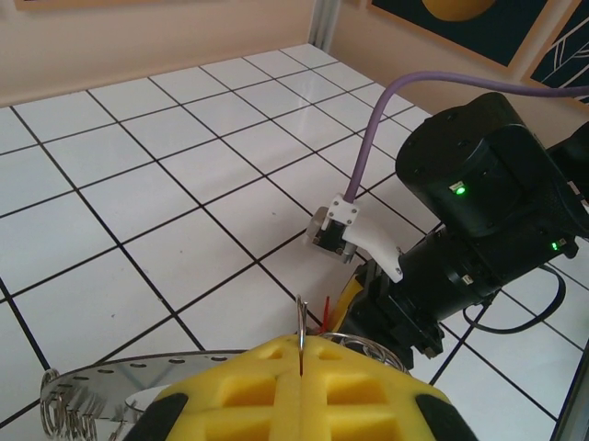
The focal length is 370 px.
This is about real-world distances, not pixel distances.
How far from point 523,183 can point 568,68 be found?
1.766ft

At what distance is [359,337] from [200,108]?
0.446 meters

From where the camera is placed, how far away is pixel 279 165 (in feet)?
1.652

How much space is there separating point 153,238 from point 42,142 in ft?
0.703

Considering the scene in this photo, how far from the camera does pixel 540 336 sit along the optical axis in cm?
38.3

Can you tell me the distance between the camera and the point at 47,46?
1.651 ft

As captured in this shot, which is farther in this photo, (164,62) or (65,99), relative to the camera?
(164,62)

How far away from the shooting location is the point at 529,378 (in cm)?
34.7

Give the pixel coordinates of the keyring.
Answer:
[87, 424]

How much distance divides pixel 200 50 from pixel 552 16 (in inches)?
23.08

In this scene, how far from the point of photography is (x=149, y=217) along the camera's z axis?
0.401 m

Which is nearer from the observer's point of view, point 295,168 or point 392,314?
point 392,314

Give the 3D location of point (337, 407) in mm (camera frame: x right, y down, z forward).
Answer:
(8, 31, 61)

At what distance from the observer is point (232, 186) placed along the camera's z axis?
459 mm

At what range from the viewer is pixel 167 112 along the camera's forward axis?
54.2 cm

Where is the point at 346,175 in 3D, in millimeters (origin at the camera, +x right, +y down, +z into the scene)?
(76, -66, 514)

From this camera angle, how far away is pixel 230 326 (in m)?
0.332

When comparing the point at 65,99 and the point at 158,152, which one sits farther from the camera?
the point at 65,99
